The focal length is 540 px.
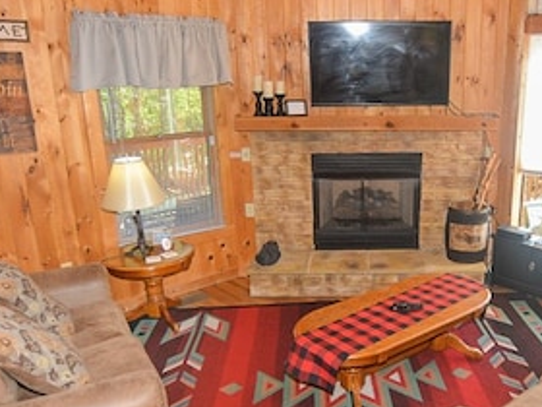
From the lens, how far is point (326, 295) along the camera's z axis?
458 centimetres

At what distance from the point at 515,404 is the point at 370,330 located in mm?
916

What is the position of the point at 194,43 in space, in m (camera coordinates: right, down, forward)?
(-0.57, -1.28, 4.58)

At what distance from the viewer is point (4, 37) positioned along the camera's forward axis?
13.1ft

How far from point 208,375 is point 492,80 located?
3343 mm

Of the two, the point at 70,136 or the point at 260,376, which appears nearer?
the point at 260,376

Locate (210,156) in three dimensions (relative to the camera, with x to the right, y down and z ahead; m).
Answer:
(-0.50, -0.42, 5.04)

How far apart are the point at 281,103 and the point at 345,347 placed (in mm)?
2565

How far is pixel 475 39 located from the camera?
4459 mm

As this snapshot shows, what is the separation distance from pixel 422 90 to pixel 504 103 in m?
0.75

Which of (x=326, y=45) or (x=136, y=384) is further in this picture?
(x=326, y=45)

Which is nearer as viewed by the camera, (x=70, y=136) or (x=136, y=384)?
(x=136, y=384)

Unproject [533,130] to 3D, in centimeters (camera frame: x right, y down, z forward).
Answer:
(230, -64, 438)

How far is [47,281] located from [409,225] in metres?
2.93

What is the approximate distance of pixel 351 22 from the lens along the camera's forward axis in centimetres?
459

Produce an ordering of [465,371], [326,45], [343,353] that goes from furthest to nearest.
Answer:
[326,45]
[465,371]
[343,353]

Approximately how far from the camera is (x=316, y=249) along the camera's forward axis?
197 inches

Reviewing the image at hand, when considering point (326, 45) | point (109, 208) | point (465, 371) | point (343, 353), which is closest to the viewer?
point (343, 353)

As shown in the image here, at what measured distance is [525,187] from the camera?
466 cm

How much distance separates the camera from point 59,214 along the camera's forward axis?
436 cm

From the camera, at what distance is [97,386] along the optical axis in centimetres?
232

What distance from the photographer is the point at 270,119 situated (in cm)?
467

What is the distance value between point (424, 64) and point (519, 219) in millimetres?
1681
